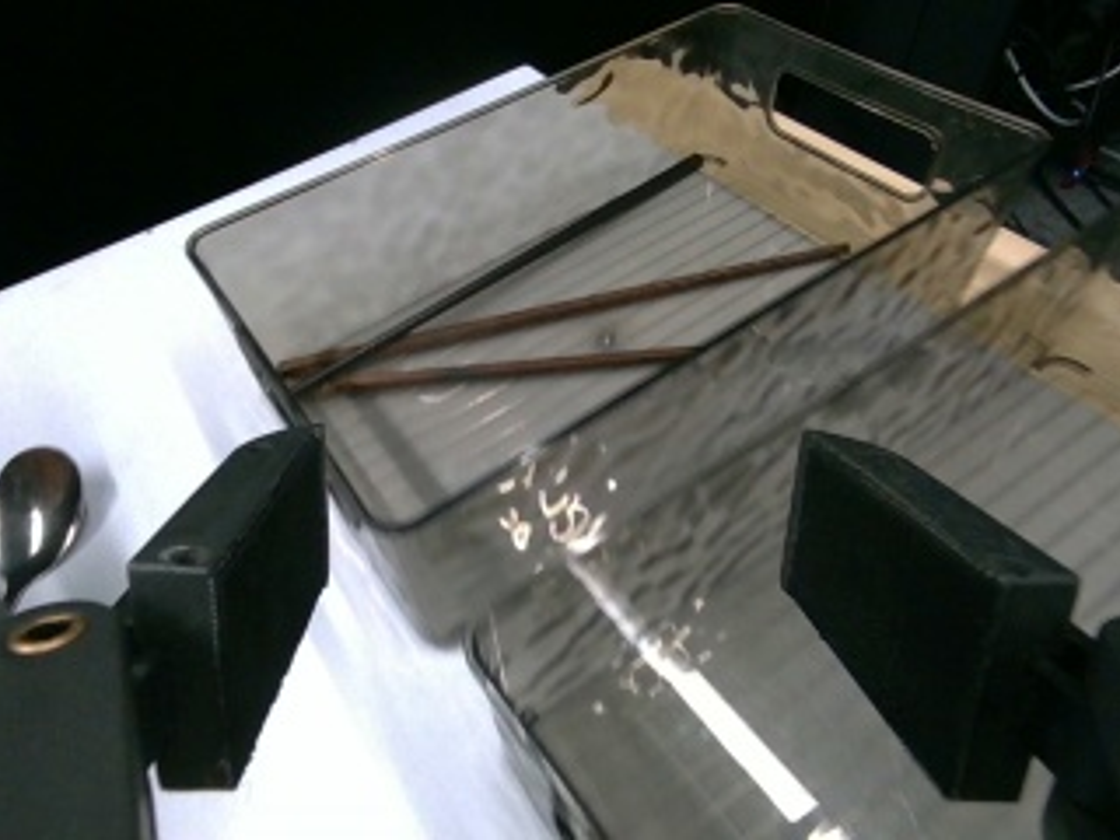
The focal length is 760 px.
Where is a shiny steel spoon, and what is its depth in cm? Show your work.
Location: (36, 505)
Opposite edges: (35, 449), (35, 575)
Apparent span = 575 - 449 = 126 px
Physical span ~ 4.7 cm
Depth = focal length * physical span / apparent span = 760 * 4.7 / 126 = 28.3 cm
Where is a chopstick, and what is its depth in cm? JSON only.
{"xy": [547, 313], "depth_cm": 32.4}
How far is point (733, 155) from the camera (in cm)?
37.3
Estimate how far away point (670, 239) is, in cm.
35.0
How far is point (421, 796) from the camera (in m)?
0.214
